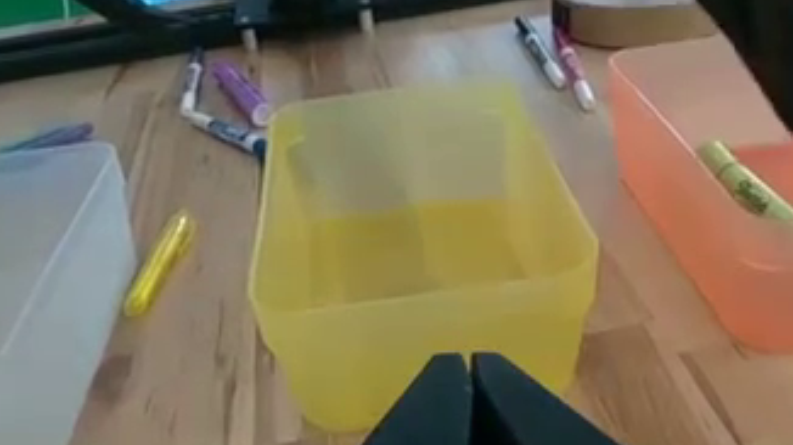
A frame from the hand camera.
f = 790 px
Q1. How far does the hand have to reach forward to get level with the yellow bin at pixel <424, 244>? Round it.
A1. The yellow bin at pixel <424, 244> is 0.29 m ahead.

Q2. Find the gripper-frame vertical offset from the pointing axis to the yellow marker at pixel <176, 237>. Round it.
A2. The gripper's vertical error to the yellow marker at pixel <176, 237>, expressed in its own frame, is 0.09 m down.

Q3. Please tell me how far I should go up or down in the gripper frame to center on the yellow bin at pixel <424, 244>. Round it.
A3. The gripper's vertical error to the yellow bin at pixel <424, 244>, expressed in its own frame, is 0.09 m down.

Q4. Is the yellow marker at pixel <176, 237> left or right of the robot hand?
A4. Left, I think.

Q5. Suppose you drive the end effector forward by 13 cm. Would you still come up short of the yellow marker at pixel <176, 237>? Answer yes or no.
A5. yes

